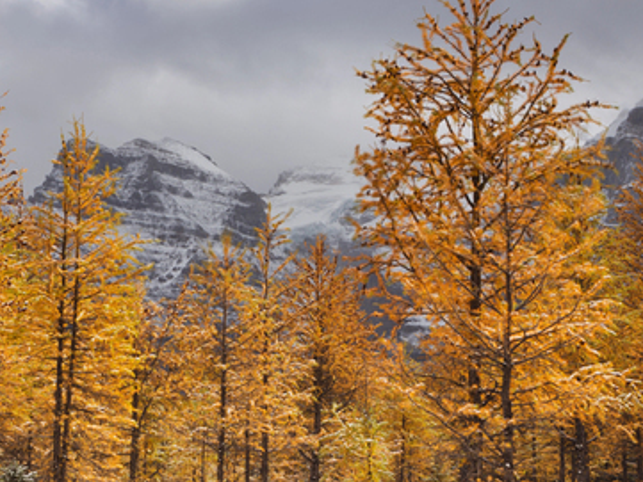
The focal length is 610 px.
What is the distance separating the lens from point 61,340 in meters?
17.3

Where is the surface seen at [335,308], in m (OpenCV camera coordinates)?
(0.59, 3.17, 28.09)

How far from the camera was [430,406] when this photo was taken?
11.1 metres

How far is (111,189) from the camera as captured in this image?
59.0ft

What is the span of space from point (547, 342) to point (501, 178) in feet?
9.34

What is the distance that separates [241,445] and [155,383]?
14.2 feet

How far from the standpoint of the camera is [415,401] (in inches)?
429

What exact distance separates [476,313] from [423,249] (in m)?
1.46

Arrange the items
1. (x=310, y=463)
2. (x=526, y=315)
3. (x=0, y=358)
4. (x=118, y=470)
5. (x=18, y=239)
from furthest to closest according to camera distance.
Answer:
(x=310, y=463) → (x=118, y=470) → (x=18, y=239) → (x=0, y=358) → (x=526, y=315)

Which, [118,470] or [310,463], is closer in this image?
[118,470]

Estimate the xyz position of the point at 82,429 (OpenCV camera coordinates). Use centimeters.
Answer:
(-728, 576, 1763)

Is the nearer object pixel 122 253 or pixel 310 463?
pixel 122 253

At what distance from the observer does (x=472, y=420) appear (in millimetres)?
12291

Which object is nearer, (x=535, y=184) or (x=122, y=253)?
(x=535, y=184)

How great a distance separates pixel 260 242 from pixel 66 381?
37.1 ft

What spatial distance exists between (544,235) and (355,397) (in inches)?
960

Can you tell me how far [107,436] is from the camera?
57.2ft

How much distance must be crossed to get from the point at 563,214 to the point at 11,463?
31567 millimetres

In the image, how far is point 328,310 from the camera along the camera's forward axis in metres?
27.7

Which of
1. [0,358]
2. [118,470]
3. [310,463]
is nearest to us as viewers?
[0,358]

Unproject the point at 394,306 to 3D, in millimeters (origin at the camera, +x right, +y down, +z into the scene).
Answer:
(1319, 1247, 11402)

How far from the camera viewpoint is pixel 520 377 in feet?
36.9

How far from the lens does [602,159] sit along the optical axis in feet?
37.7
